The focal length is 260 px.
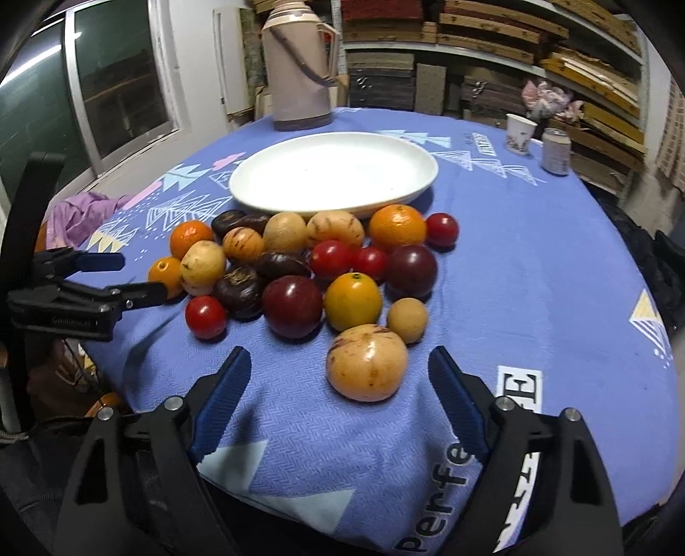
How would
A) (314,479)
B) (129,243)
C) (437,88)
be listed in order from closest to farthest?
1. (314,479)
2. (129,243)
3. (437,88)

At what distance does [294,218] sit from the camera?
204 mm

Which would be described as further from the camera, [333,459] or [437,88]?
[437,88]

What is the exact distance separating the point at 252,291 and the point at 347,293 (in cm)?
7.0

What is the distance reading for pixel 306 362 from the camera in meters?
0.16

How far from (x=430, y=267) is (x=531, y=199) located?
26.7 cm

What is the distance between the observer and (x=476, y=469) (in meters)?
0.10

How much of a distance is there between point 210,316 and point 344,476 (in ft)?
0.42

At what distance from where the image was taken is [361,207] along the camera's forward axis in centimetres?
21.5

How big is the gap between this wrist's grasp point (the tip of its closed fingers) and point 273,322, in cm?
5.2

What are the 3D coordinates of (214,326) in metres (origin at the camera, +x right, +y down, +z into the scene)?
(-0.082, 0.030, 0.161)

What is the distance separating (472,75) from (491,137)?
930 mm

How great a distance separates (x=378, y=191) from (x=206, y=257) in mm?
200

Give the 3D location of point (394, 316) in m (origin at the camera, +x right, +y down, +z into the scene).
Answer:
(0.035, 0.021, 0.157)

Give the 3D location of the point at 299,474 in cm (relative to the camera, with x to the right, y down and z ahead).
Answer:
(-2.0, 9.9, 10.7)

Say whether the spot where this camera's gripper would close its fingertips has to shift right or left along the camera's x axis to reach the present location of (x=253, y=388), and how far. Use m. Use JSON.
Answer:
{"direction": "left", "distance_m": 0.053}

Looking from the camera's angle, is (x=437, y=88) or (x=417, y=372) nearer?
(x=417, y=372)

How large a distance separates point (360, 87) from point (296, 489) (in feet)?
5.57

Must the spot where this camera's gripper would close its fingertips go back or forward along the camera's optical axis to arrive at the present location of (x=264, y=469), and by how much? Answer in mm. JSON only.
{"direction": "back", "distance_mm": 20}

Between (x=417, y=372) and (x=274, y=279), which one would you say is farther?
(x=274, y=279)

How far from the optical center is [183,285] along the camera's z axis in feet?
0.60

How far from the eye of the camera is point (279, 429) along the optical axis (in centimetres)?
12.6

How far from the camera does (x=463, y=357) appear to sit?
0.15 meters

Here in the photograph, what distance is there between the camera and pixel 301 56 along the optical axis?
16.70 inches

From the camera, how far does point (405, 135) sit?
1.572ft

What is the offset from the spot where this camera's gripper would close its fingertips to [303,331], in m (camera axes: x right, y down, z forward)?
(-0.022, -0.006, 0.030)

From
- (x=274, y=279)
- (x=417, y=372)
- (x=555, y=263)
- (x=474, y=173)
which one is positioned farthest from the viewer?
(x=474, y=173)
